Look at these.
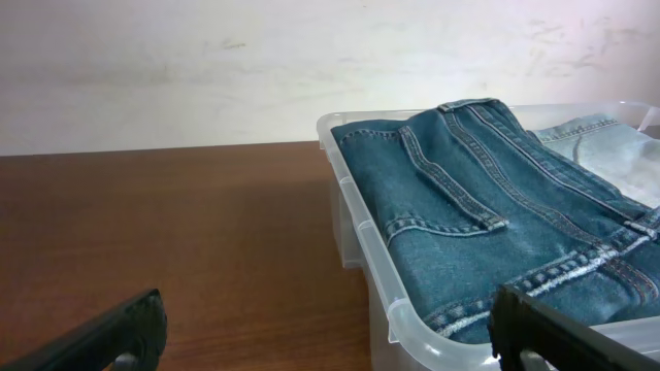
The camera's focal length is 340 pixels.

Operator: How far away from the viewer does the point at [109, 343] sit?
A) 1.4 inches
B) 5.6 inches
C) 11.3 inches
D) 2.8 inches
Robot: D)
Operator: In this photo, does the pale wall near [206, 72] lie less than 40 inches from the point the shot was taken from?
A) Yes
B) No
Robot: A)
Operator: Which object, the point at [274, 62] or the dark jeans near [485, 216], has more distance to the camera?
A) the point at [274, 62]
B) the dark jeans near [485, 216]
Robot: A)
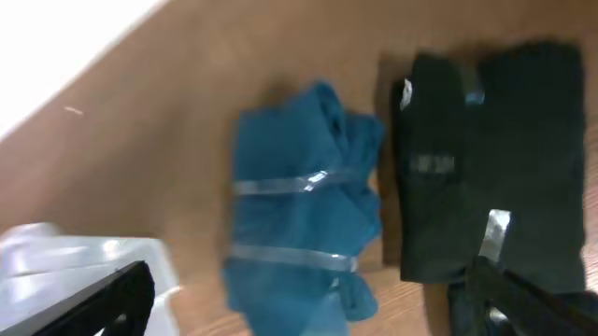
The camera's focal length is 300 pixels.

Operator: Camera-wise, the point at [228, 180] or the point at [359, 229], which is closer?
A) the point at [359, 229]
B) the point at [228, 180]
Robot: A)
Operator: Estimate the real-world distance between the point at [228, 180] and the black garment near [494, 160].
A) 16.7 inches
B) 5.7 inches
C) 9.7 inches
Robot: C)
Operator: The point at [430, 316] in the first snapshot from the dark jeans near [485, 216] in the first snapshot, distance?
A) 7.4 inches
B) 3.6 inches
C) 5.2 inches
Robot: B)
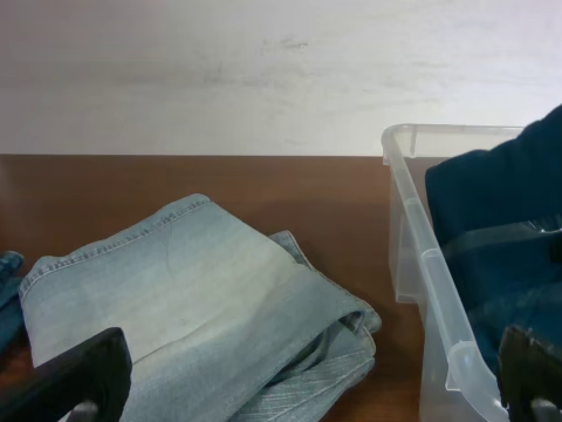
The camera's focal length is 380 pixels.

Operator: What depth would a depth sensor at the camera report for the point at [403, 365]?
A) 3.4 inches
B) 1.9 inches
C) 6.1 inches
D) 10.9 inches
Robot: D)
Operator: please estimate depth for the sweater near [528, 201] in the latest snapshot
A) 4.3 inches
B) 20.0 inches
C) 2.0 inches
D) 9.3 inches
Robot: D)
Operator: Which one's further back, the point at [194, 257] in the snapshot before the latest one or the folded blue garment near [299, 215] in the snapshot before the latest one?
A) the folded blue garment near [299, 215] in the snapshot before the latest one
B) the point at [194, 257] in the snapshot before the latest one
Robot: B)
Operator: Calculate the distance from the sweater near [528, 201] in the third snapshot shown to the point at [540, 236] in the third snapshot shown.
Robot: 0.9 inches
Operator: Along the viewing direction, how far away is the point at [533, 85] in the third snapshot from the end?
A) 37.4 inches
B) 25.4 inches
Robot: B)
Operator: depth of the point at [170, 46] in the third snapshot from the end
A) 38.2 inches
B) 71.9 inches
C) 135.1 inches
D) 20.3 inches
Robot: D)
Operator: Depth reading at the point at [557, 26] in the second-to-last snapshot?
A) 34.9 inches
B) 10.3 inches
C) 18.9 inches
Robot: B)
